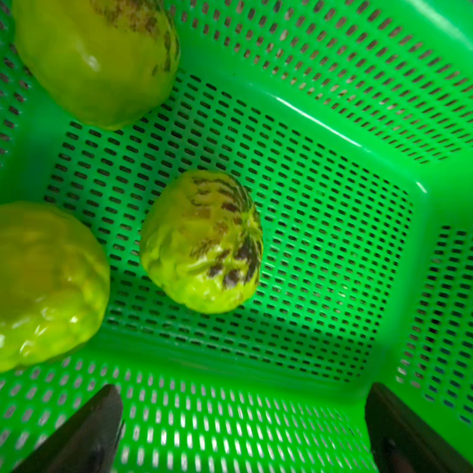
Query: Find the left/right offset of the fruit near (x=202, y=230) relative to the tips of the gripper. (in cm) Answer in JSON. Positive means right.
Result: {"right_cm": -1.8}
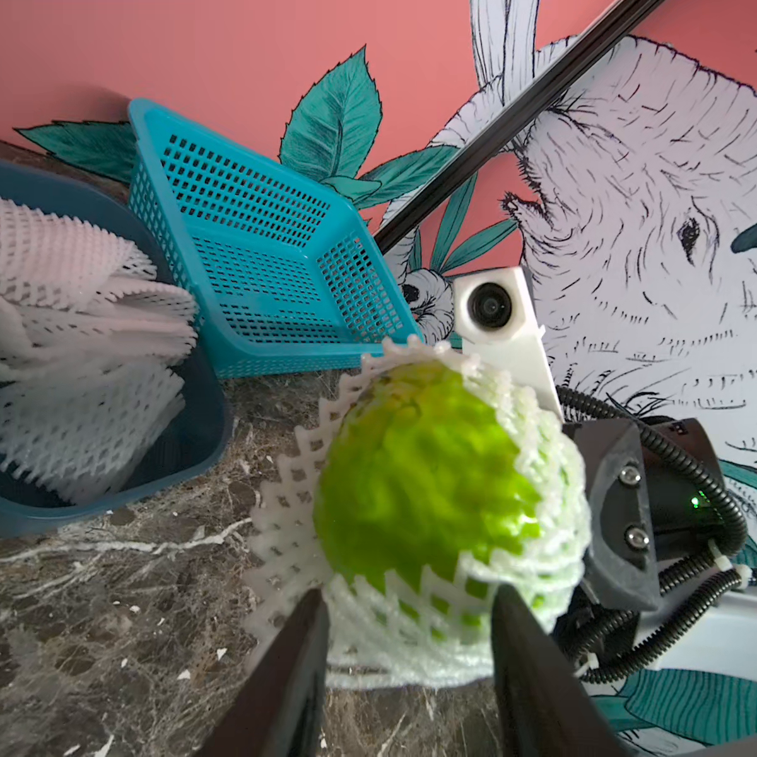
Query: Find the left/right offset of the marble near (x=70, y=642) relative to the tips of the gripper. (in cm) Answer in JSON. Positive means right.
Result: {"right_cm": -20.1}
